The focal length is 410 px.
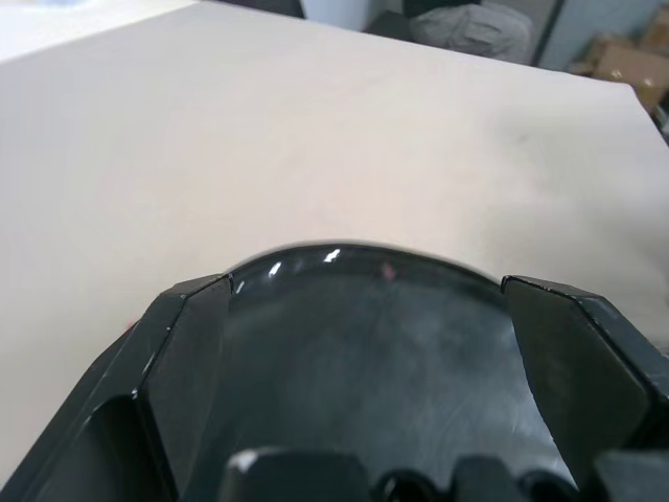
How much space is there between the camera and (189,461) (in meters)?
0.07

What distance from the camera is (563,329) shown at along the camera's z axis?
7.8 cm

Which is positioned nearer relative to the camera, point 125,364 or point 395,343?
point 125,364

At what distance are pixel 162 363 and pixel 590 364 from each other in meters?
0.07

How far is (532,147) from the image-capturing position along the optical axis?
0.37 metres

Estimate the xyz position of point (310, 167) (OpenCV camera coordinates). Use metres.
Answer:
(-0.018, -0.065, 0.317)

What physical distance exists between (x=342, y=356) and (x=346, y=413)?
1.16 inches

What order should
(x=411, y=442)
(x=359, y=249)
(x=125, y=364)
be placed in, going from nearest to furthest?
(x=125, y=364), (x=411, y=442), (x=359, y=249)

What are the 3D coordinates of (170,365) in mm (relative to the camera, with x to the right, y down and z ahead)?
(-26, 18, 66)

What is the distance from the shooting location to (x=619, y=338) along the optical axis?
6.7 cm

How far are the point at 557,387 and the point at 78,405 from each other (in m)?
0.08

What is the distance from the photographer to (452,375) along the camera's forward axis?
181mm

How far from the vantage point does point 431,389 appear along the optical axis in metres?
0.17

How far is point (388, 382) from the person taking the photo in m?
0.18

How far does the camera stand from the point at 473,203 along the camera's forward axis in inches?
11.77

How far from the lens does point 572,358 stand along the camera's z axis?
7.5cm

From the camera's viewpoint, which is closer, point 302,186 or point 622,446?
point 622,446

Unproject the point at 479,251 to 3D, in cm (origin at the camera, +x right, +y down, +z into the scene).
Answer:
(9.0, -0.1, 25.8)

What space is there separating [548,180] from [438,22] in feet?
2.73

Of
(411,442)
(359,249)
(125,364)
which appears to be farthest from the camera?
(359,249)

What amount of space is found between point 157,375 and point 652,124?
561mm

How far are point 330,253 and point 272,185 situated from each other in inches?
3.86

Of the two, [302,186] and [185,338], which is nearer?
[185,338]
